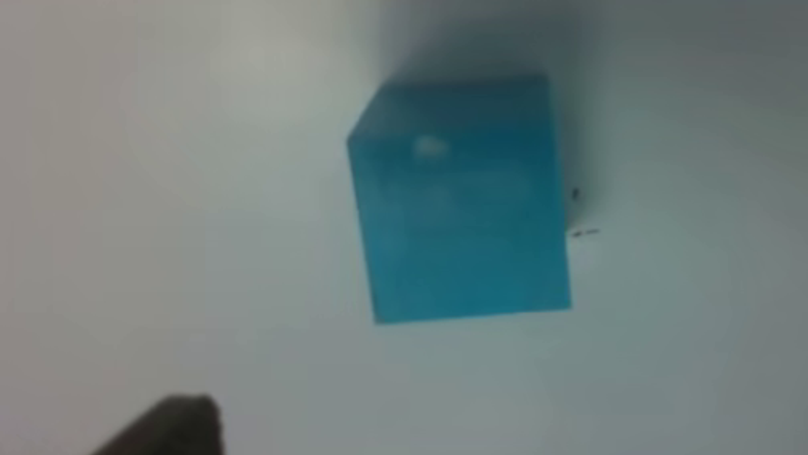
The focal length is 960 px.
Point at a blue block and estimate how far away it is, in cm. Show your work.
Location: (457, 183)
Opposite edges: (358, 207), (561, 189)
Span in the image = √((561 - 358)² + (207 - 189)²) = 204 px
Physical span ≈ 4.0 cm
Distance from the camera = focal length × physical span / span in the image = 960 × 4.0 / 204 = 18.8 cm
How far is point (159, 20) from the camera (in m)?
0.217
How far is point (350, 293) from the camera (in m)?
0.238
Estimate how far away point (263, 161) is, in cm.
22.8
